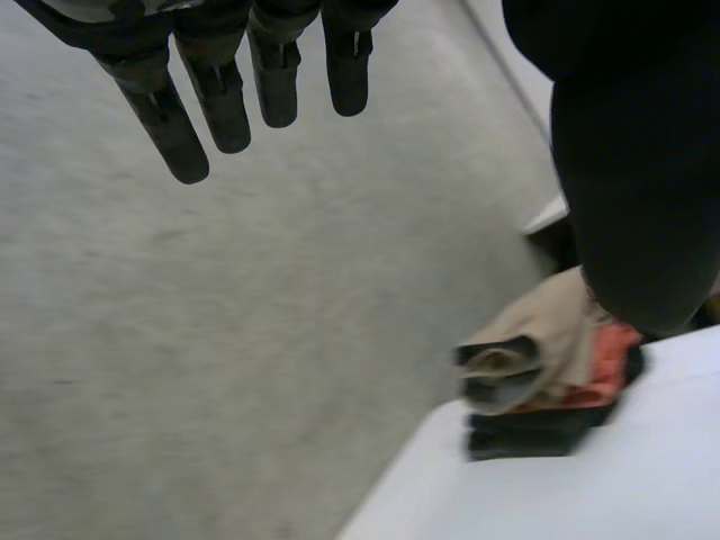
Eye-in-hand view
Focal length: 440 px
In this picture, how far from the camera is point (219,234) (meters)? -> 0.796 m
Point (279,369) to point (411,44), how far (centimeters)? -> 152.7 cm
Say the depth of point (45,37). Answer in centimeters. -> 72.3 cm
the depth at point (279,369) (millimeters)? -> 766 mm
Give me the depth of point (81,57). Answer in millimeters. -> 750 mm
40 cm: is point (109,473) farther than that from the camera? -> Yes
